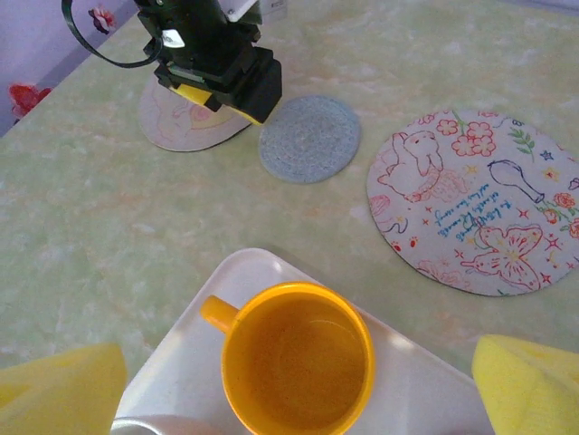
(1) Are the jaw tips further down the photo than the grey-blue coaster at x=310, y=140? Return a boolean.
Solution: true
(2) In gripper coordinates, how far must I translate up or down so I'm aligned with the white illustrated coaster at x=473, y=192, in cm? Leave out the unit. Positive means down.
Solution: +3.4
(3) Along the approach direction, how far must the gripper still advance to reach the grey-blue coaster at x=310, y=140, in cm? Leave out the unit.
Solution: 29.1
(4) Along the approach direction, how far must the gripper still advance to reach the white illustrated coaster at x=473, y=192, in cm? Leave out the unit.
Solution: 21.4
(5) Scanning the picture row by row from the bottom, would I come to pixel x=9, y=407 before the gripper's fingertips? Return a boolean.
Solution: true
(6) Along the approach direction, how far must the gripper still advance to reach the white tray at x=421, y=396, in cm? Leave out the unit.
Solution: 10.1
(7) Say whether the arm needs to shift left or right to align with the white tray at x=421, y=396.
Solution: right
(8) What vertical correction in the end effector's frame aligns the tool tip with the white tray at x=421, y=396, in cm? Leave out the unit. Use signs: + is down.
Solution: +14.4
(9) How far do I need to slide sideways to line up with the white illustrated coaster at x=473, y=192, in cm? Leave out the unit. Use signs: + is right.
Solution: +15.5
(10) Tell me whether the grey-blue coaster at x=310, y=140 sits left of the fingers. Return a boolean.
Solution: false
